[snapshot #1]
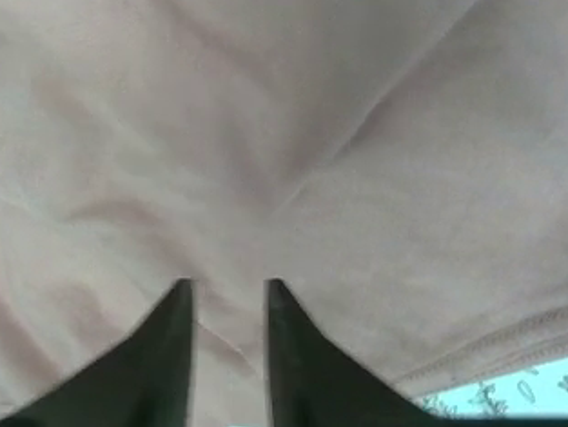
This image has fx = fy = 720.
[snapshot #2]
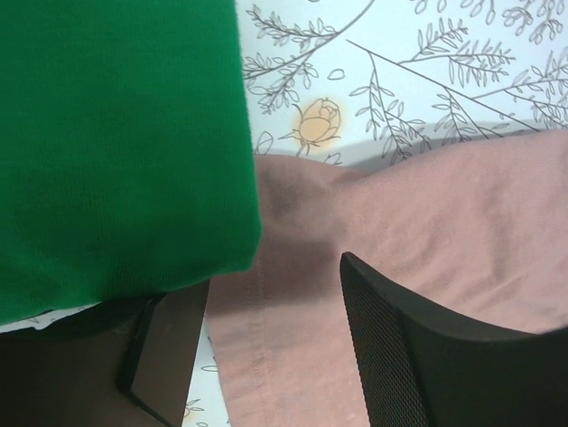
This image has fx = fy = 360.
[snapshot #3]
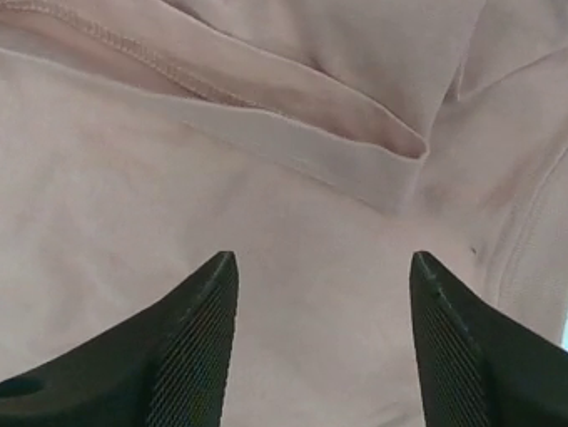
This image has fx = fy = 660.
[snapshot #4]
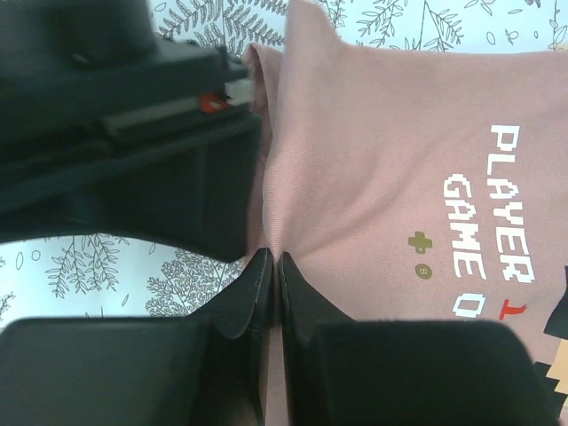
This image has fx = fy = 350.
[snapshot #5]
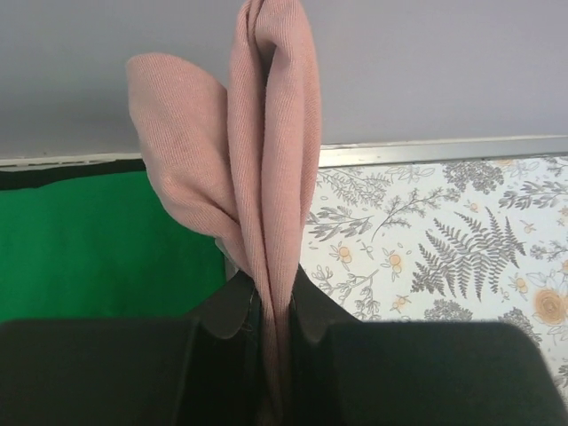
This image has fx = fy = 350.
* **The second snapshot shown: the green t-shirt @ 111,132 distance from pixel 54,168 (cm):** 1.3
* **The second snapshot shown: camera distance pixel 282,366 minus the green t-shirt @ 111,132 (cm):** 11.4
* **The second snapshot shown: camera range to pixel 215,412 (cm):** 18.3
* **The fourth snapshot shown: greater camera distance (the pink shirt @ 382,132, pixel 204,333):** pink shirt @ 382,132
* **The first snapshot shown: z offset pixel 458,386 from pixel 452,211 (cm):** 3.9
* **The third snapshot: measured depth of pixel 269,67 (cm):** 21.5
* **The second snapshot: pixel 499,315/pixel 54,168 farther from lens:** pixel 499,315
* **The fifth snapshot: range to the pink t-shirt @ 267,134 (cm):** 11.2
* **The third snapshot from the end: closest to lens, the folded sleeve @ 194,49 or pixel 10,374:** folded sleeve @ 194,49
